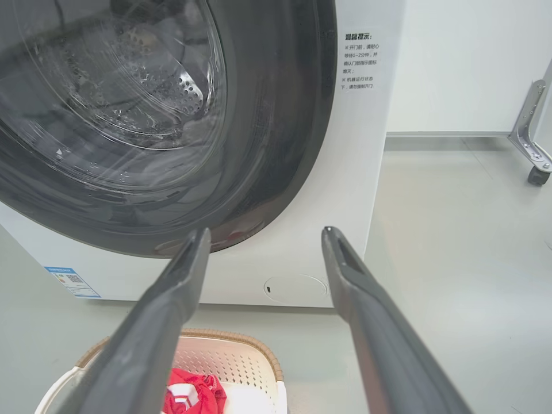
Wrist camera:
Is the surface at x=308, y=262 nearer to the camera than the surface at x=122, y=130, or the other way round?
The surface at x=122, y=130 is closer.
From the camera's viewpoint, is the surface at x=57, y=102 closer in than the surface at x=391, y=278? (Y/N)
Y
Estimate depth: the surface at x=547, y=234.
679 mm.
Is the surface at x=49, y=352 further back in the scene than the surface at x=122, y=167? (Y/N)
Y
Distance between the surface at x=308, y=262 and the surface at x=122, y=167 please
~308 mm
